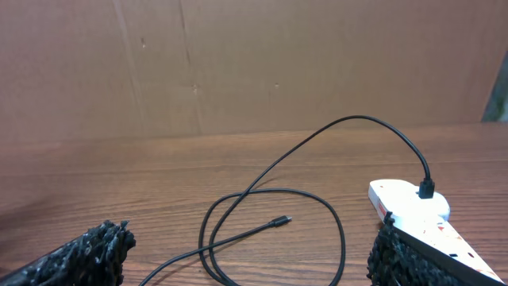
- The black connector at (425,193), left or right of the fingertips, and how much? Round it. Answer in a sentence.
- It comes to 20 centimeters to the right.
- Ignoring left-right and up-down, how far ahead of the fingers along the approach axis is the black connector at (425,193)? Round it. Tell me briefly.
- 17 centimeters forward.
